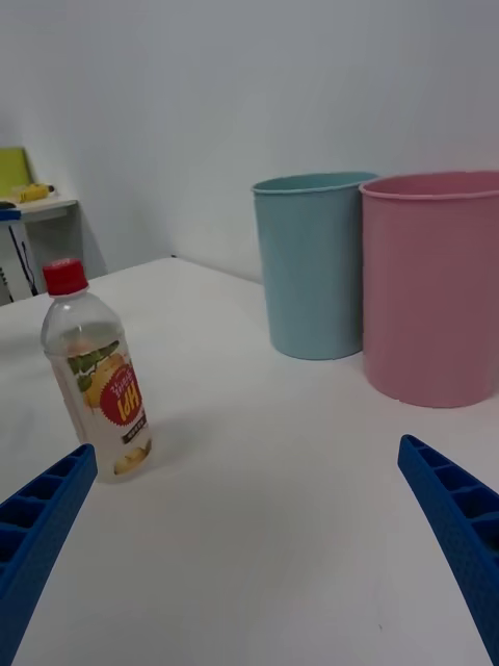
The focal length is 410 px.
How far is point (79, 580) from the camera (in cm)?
30.2
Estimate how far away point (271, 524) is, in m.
0.33
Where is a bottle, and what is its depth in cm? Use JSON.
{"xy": [96, 374], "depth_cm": 33.6}
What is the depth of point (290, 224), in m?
0.47
